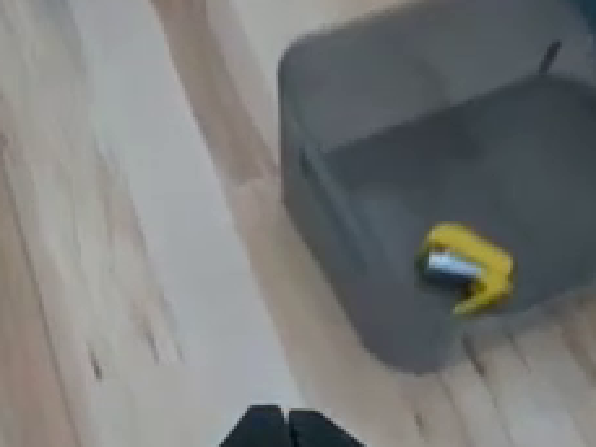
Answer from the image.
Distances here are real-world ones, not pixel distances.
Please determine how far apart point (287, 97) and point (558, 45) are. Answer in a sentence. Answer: distance from point (287, 97) to point (558, 45) is roughly 17.3 cm
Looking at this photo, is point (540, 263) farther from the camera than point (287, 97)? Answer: Yes.
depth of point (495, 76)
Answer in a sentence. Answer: Point (495, 76) has a depth from the camera of 45.5 cm.
